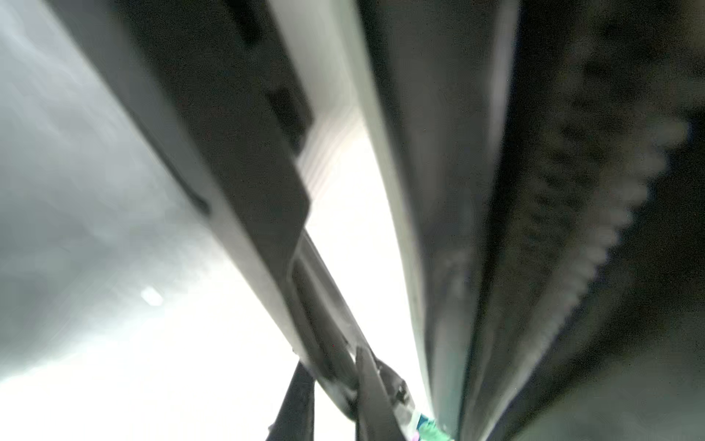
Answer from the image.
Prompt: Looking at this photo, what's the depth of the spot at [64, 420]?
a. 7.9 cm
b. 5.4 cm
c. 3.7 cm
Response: a

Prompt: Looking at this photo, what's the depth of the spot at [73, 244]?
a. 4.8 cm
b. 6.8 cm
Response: b

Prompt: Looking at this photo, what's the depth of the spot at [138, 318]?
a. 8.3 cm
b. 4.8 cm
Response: a

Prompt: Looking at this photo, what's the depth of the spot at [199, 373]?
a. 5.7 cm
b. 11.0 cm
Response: b

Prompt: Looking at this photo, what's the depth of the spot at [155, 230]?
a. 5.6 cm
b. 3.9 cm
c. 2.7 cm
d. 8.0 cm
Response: d

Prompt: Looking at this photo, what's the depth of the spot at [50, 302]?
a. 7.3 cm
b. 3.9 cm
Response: a

